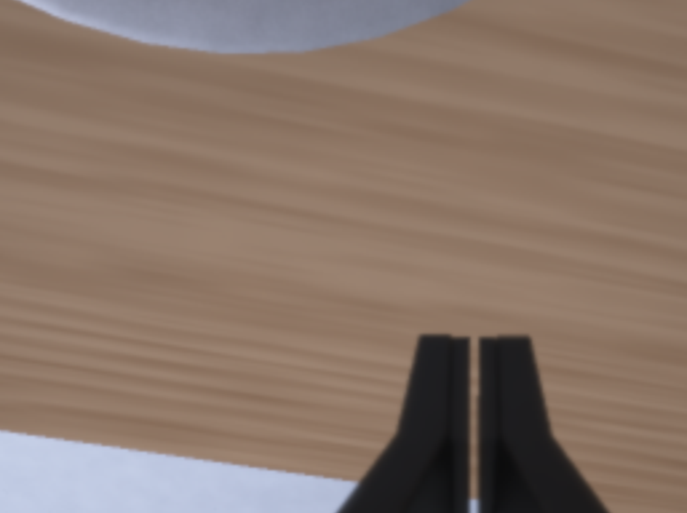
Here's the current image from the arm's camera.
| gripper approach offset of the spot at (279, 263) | 10.6 cm |
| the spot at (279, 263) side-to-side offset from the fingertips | left: 5.4 cm |
